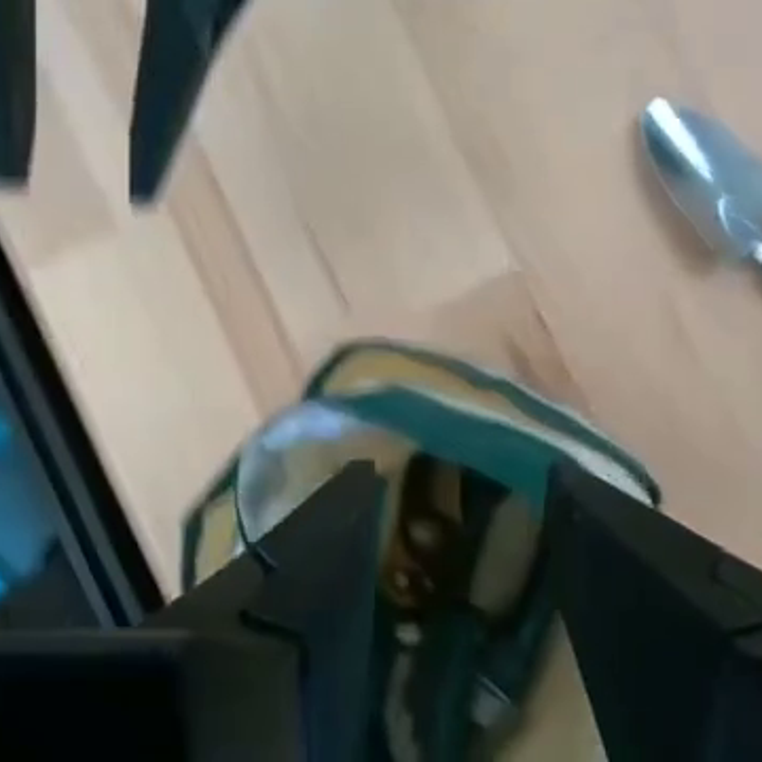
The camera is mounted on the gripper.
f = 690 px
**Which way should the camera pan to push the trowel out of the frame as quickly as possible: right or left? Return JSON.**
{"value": "left"}

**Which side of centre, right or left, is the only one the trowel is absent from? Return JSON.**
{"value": "left"}

